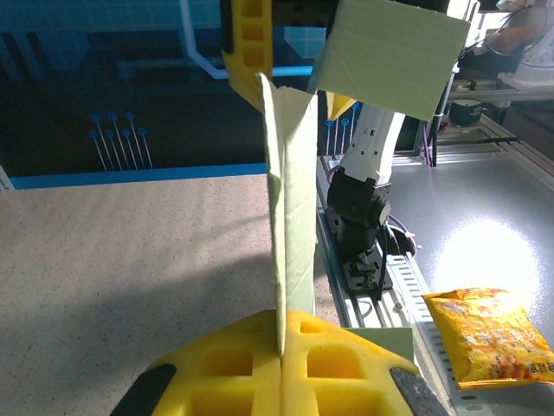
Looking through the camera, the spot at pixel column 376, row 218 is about 19.2 inches away.
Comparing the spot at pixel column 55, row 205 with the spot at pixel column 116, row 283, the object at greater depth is the spot at pixel column 55, row 205.
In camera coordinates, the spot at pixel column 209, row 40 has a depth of 25.8 inches.
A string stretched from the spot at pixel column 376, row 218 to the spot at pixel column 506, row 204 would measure 14.6 inches.
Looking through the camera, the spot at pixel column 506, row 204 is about 26.5 inches away.
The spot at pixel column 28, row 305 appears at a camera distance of 19.6 inches.
